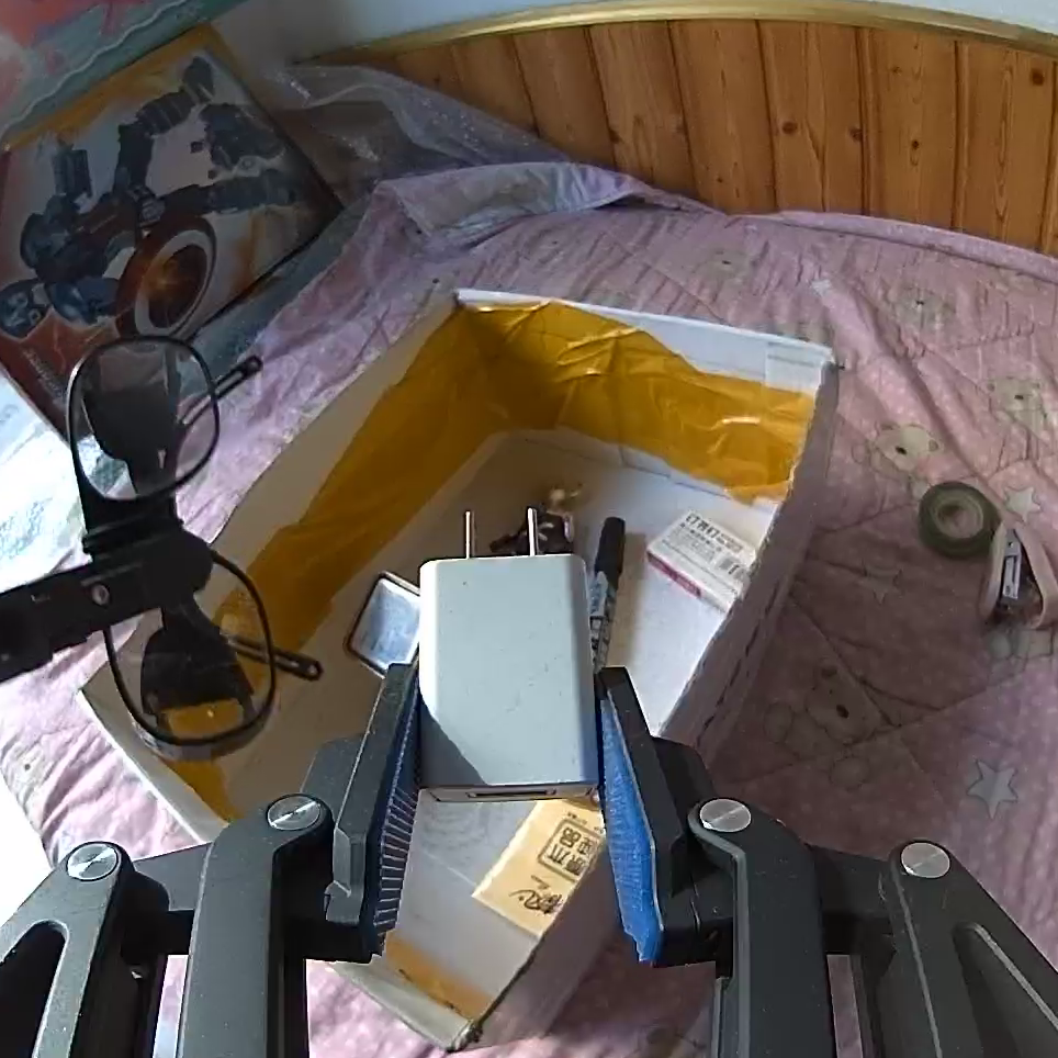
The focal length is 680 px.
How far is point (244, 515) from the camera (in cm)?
31.3
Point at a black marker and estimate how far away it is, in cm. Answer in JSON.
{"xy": [609, 558], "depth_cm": 36.7}
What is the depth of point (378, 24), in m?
0.68
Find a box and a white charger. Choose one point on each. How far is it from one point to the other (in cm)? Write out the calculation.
Box: at (506, 398), depth ~ 43.5 cm
White charger: at (506, 672), depth ~ 11.2 cm
Offset across the image ~ 10.0 cm
Depth offset = 43.5 - 11.2 = 32.3 cm
Distance = sqrt(offset across the image**2 + depth offset**2) = sqrt(10.0**2 + 32.3**2) = 33.8 cm
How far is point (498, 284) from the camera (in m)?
0.62
